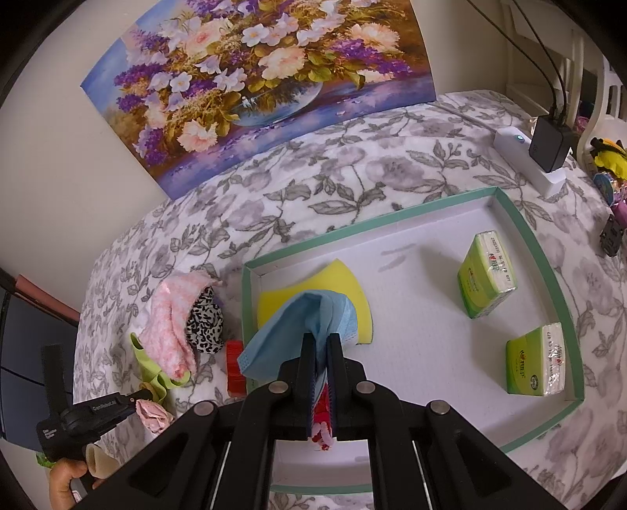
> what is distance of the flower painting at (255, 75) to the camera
11.0 inches.
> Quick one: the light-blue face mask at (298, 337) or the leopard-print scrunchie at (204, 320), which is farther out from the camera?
The leopard-print scrunchie.
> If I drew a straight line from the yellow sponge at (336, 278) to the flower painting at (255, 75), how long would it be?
14.0 inches.
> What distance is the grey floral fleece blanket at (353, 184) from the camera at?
11.3 inches.
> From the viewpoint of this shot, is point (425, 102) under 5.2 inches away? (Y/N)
N.
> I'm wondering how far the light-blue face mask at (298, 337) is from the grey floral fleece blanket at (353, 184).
9.1 inches.
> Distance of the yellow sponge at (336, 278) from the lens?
8.1 inches.
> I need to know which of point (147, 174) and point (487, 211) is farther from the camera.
Point (147, 174).
